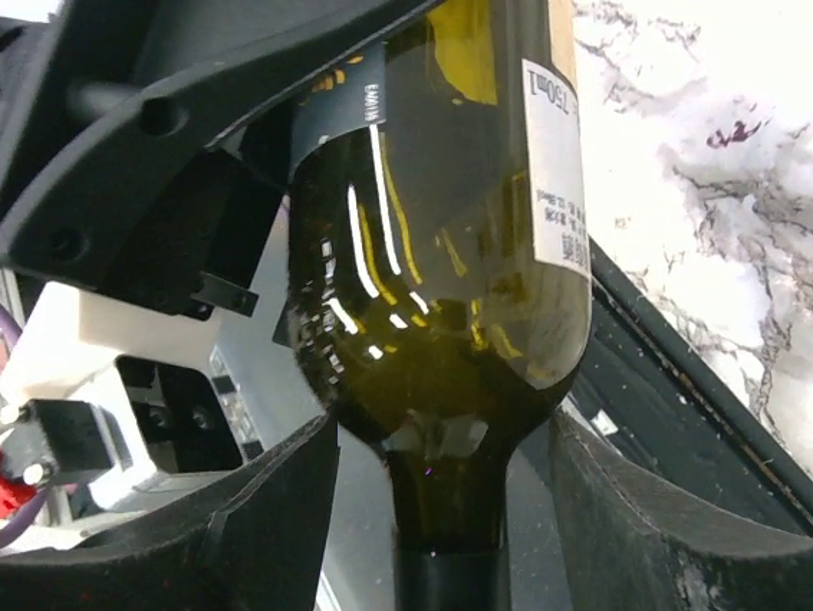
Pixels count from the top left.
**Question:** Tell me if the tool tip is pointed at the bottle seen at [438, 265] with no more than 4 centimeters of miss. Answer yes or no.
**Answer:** No

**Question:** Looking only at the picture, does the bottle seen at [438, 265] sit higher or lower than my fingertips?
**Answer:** Higher

